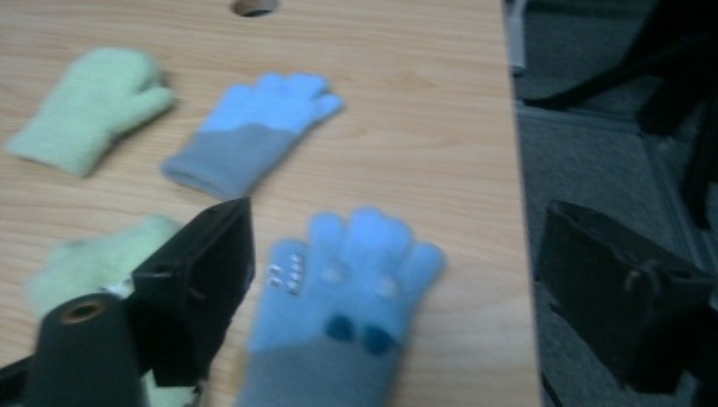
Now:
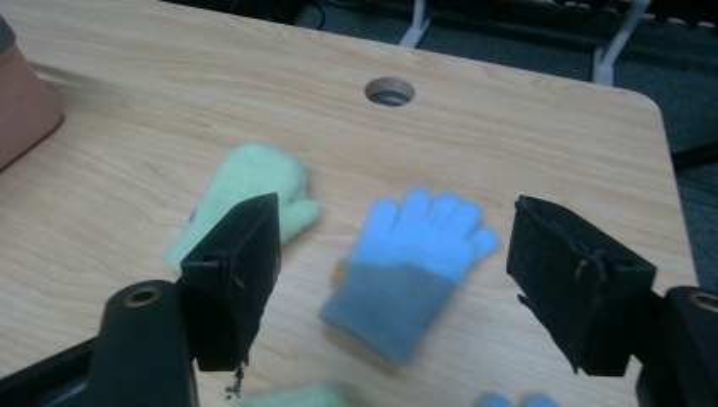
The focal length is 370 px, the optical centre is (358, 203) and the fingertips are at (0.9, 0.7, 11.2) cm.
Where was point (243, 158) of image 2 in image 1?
[92, 60]
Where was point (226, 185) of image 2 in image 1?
[74, 84]
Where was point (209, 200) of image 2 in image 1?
[54, 97]
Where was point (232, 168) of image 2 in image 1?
[81, 70]
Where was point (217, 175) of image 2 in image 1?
[64, 77]
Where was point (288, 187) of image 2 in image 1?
[137, 77]
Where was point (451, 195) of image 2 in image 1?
[301, 75]
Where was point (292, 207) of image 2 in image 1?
[140, 95]
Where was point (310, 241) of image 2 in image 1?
[163, 125]
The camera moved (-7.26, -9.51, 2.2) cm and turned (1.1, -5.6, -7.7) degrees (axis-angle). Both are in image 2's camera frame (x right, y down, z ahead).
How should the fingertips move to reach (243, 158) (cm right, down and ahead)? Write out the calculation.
Match in image 1: (92, 60)
Lens distortion: small
With the camera's turn undone = (92, 60) rotated by (-1.1, 5.6, 7.7) degrees = (164, 47)
Disparity in y = 47 − 158 = -111 px
Pixels from centre = 47 − 203 = -156 px
Depth = (focal length × move down − pixels from centre × move ahead) ÷ disparity = (370 × (-9.51) − (-156) × 2.2) ÷ (-111) = (-3518.7 − (-343.2)) ÷ (-111) = -3175.5 ÷ (-111) = 28.6 cm
Right of the camera = (x − centre x) × depth ÷ focal length = (243 − 358) × 28.6 ÷ 370 = -8.9 cm
Down from the camera = (y − centre y) × depth ÷ focal length = (158 − 203) × 28.6 ÷ 370 = -3.5 cm
Offset = (right, down, depth) − fingertips = (-8.9, -3.5, 28.6) − (0.9, 0.7, 11.2) = (-9.8, -4.2, 17.4) cm
Would the fingertips close on that exact spot? no
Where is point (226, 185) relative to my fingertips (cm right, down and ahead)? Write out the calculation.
Match in image 1: (74, 84)
Lens distortion: small
With the camera's turn undone = (74, 84) rotated by (-1.1, 5.6, 7.7) degrees = (145, 67)
Disparity in y = 67 − 185 = -118 px
Pixels from centre = 67 − 203 = -136 px
Depth = (focal length × move down − pixels from centre × move ahead) ÷ disparity = (370 × (-9.51) − (-136) × 2.2) ÷ (-118) = (-3518.7 − (-299.2)) ÷ (-118) = -3219.5 ÷ (-118) = 27.3 cm
Right of the camera = (x − centre x) × depth ÷ focal length = (226 − 358) × 27.3 ÷ 370 = -9.7 cm
Down from the camera = (y − centre y) × depth ÷ focal length = (185 − 203) × 27.3 ÷ 370 = -1.3 cm
Offset = (right, down, depth) − fingertips = (-9.7, -1.3, 27.3) − (0.9, 0.7, 11.2) = (-10.6, -2.0, 16.1) cm
Would the fingertips close on that exact spot? no
